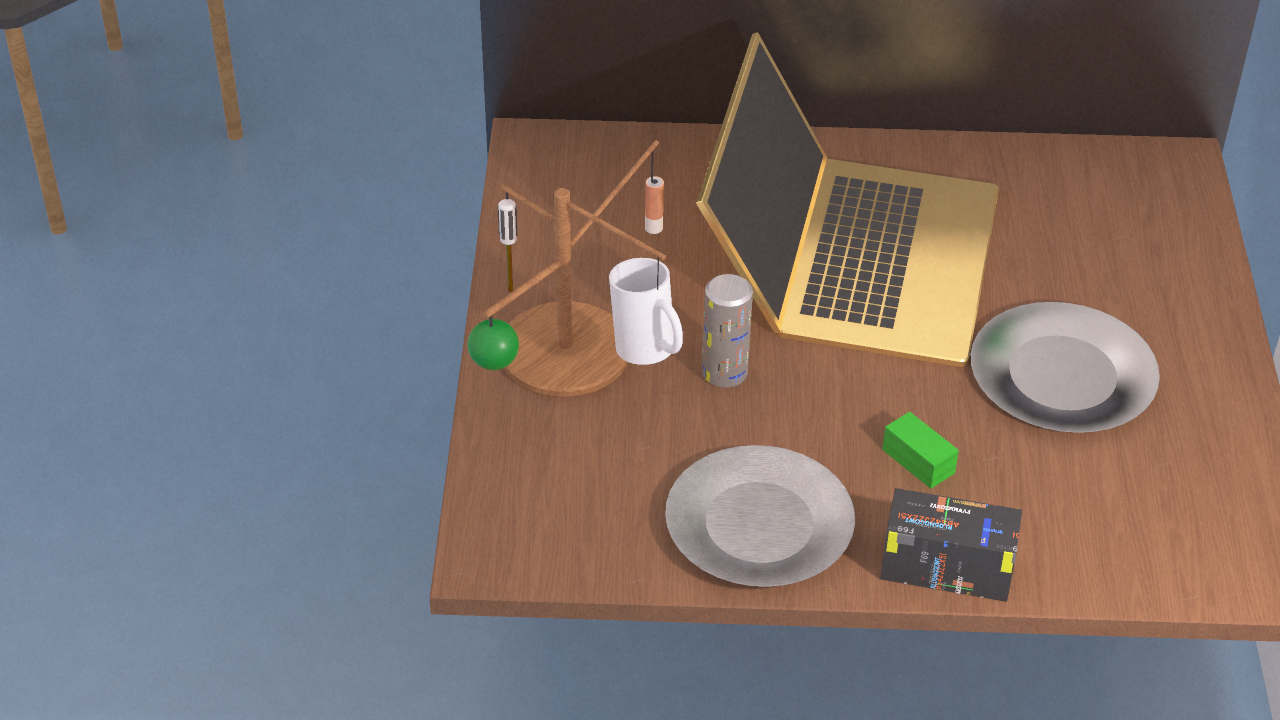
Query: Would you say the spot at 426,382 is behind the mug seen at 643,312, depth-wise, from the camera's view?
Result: Yes
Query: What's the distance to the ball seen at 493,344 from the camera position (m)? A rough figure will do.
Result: 2.4
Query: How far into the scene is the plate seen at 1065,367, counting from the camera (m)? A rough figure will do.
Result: 2.5
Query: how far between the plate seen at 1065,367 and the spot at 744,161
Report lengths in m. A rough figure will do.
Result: 0.4
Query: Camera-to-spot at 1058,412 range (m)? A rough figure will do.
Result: 2.5
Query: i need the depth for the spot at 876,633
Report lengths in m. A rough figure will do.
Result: 3.2
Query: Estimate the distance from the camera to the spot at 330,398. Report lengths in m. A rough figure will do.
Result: 3.5
